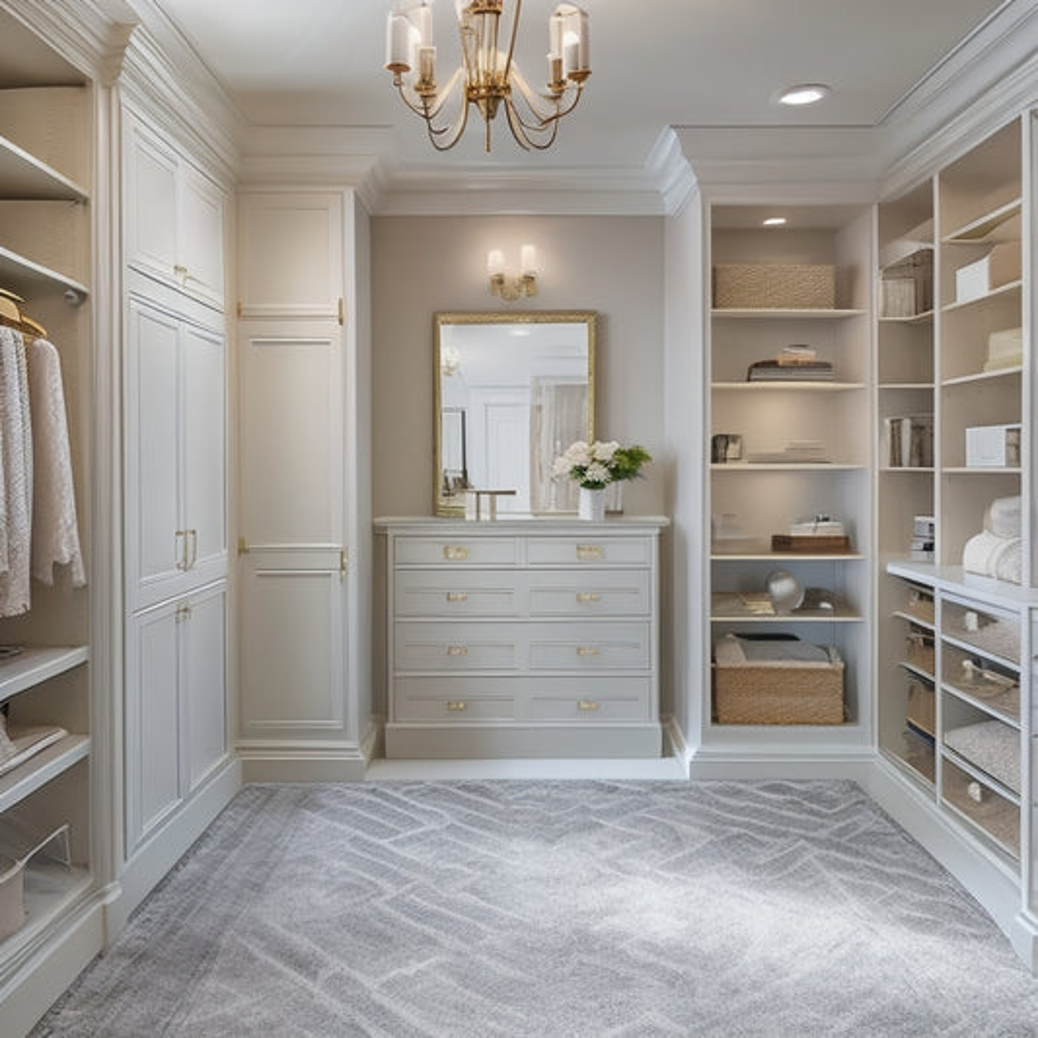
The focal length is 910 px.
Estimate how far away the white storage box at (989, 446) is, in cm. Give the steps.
Edges: (965, 446), (1020, 446)
True span ≈ 18.3 cm
Apparent span = 1020 − 965 = 55 px
Distance = focal length × true span / apparent span = 910 × 18.3 / 55 = 302.8 cm
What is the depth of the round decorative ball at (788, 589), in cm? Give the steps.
Edges: (784, 571), (784, 613)
True span ≈ 18.6 cm
Apparent span = 613 − 571 = 42 px
Distance = focal length × true span / apparent span = 910 × 18.6 / 42 = 403.0 cm
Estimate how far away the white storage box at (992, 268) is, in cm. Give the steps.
Edges: (955, 287), (1021, 256)
True span ≈ 24.2 cm
Apparent span = √((1021 − 955)² + (287 − 256)²) = 73 px
Distance = focal length × true span / apparent span = 910 × 24.2 / 73 = 301.7 cm
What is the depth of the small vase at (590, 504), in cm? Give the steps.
Edges: (592, 489), (592, 521)
True span ≈ 14.8 cm
Apparent span = 521 − 489 = 32 px
Distance = focal length × true span / apparent span = 910 × 14.8 / 32 = 420.9 cm
